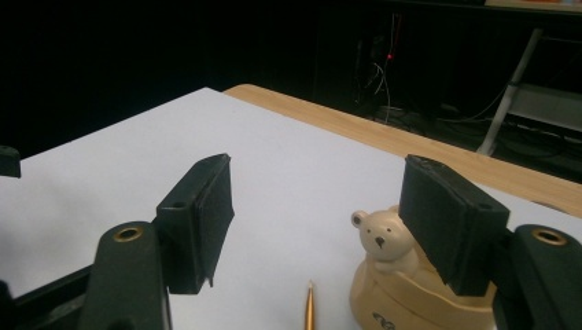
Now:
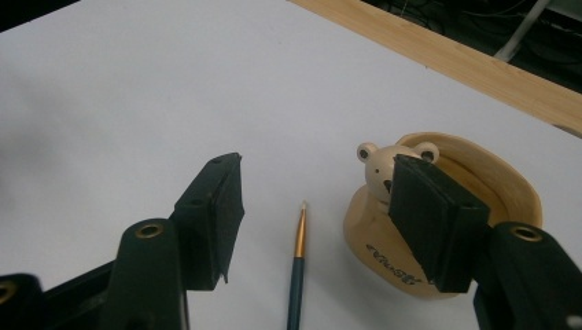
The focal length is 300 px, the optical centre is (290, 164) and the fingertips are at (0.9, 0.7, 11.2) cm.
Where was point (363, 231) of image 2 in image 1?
[367, 299]
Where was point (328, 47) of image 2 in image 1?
[322, 148]
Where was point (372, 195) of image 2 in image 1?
[370, 257]
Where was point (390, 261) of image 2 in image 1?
[397, 327]
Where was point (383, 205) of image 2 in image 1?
[381, 264]
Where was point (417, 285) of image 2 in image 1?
out of view
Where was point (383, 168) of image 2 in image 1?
[374, 228]
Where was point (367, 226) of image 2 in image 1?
[370, 292]
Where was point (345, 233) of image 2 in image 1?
[351, 308]
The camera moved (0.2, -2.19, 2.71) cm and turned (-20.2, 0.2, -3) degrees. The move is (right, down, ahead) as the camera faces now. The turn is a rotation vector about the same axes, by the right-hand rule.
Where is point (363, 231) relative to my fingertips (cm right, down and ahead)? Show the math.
In image 1: (367, 299)
Lens distortion: small
Corrected for the turn = (367, 299) rotated by (20.2, -0.2, 3) degrees = (355, 188)
Parallax in y = 188 - 231 = -43 px
Pixels from centre = 188 - 164 = 24 px
Depth = (focal length * move down - pixels from centre * move ahead) / parallax = (300 * (-2.19) - 24 * 2.71) / (-43) = (-657 - 65.04) / (-43) = -722.04 / (-43) = 16.8 cm
Right of the camera = (x - centre x) * depth / focal length = (363 - 290) * 16.8 / 300 = 4.1 cm
Down from the camera = (y - centre y) * depth / focal length = (231 - 164) * 16.8 / 300 = 3.8 cm
From the fingertips = (right, down, depth) - fingertips = (4.1, 3.8, 16.8) - (0.9, 0.7, 11.2) = (3.2, 3.1, 5.6) cm
Would closing now pinch that exact spot? no
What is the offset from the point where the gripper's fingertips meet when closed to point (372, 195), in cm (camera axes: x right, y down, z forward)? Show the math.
In image 1: (370, 257)
Lens distortion: small
Corrected for the turn = (370, 257) rotated by (20.2, -0.2, 3) degrees = (363, 152)
Parallax in y = 152 - 195 = -43 px
Pixels from centre = 152 - 164 = -12 px
Depth = (focal length * move down - pixels from centre * move ahead) / parallax = (300 * (-2.19) - (-12) * 2.71) / (-43) = (-657 - (-32.52)) / (-43) = -624.48 / (-43) = 14.5 cm
Right of the camera = (x - centre x) * depth / focal length = (372 - 290) * 14.5 / 300 = 4.0 cm
Down from the camera = (y - centre y) * depth / focal length = (195 - 164) * 14.5 / 300 = 1.5 cm
From the fingertips = (right, down, depth) - fingertips = (4.0, 1.5, 14.5) - (0.9, 0.7, 11.2) = (3.1, 0.8, 3.3) cm
Would closing now pinch that exact spot? no
